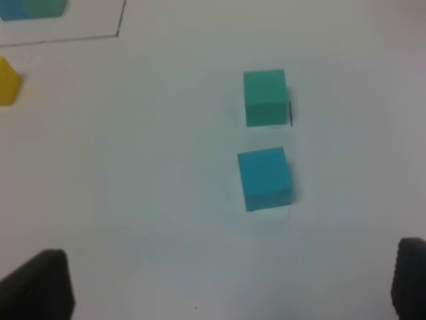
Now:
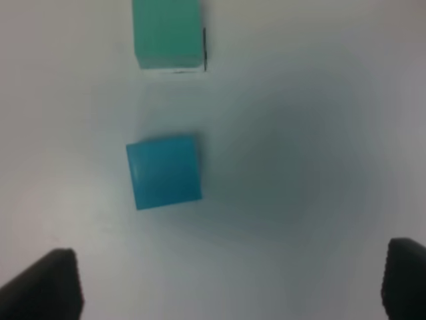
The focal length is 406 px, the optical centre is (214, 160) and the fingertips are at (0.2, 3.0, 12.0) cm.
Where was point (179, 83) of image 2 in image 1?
[273, 134]
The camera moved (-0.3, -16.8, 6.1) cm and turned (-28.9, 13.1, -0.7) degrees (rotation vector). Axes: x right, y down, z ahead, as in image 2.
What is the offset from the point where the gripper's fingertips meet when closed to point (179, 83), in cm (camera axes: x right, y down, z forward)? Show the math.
Same point in image 1: (273, 134)
Lens distortion: small
With the camera's turn undone = (273, 134) rotated by (28.9, -13.1, 0.7) degrees = (182, -99)
Shift in y = -99 - 83 = -182 px
Pixels from centre = -99 - 160 = -259 px
Depth = (focal length × move down - pixels from centre × move ahead) / shift = (406 × (-16.8) - (-259) × 6.1) / (-182) = (-6820.8 - (-1579.9)) / (-182) = -5240.9 / (-182) = 28.8 cm
Right of the camera = (x - centre x) × depth / focal length = (179 - 214) × 28.8 / 406 = -2.5 cm
Down from the camera = (y - centre y) × depth / focal length = (83 - 160) × 28.8 / 406 = -5.5 cm
Offset = (right, down, depth) - fingertips = (-2.5, -5.5, 28.8) - (0.2, 3.0, 12.0) = (-2.7, -8.5, 16.8) cm
Between the fingers? no
